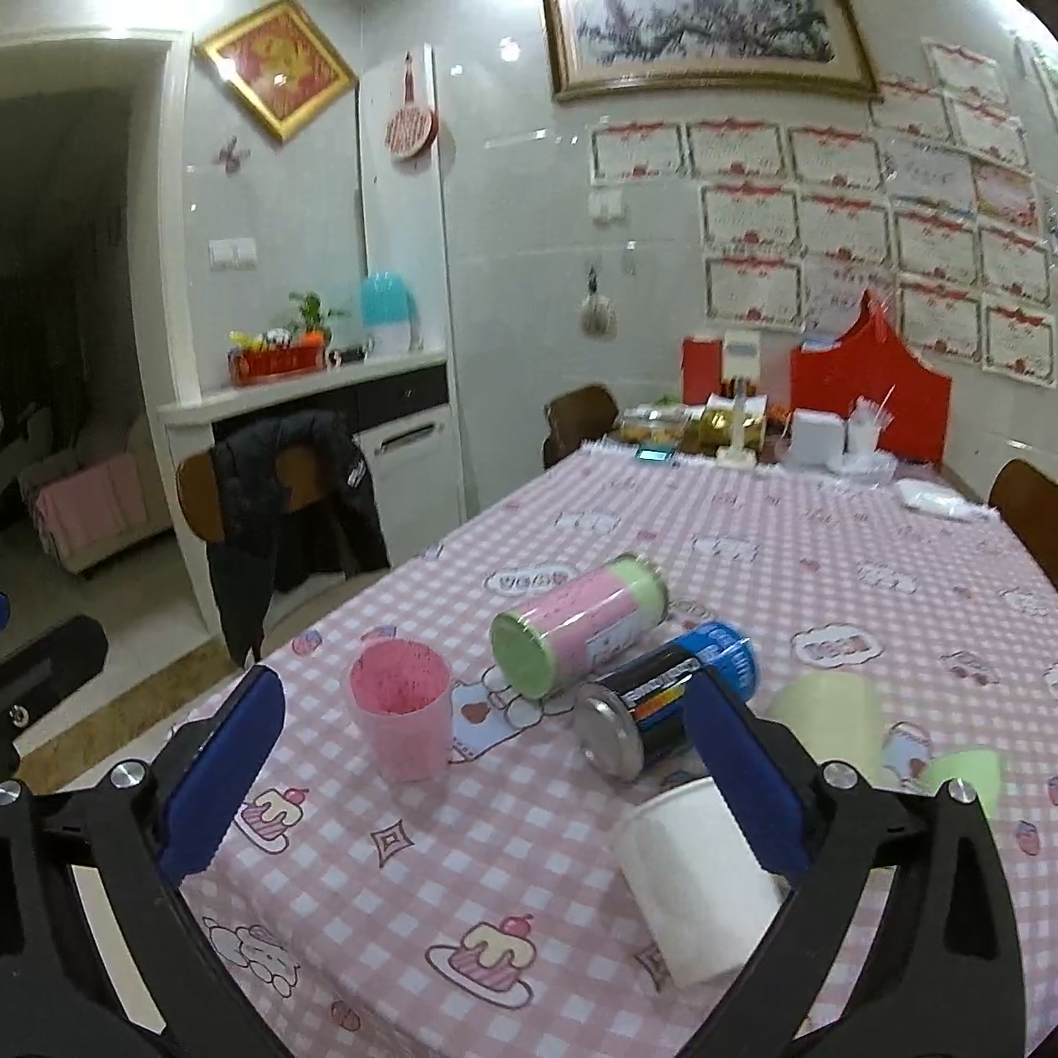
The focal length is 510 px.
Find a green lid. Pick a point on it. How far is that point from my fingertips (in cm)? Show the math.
Where the fingertips would meet: at (486, 669), depth ~ 12.9 cm
Green lid: at (527, 657), depth ~ 33.1 cm
Ahead = object depth - fingertip depth = 33.1 - 12.9 = 20.2 cm
Right of the fingertips ~ 3.0 cm
Down from the fingertips ~ 4.9 cm
Straight-line distance = sqrt(ahead**2 + right**2 + down**2) = sqrt(20.2**2 + 3.0**2 + 4.9**2) = 21.0 cm
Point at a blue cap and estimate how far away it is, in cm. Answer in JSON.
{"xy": [729, 659], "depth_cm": 27.6}
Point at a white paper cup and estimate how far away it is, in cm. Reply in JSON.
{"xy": [700, 880], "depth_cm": 15.3}
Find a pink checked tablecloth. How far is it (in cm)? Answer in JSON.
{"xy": [850, 570], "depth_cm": 45.2}
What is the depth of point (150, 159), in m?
0.89
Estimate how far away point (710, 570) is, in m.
0.49
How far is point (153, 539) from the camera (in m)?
2.50
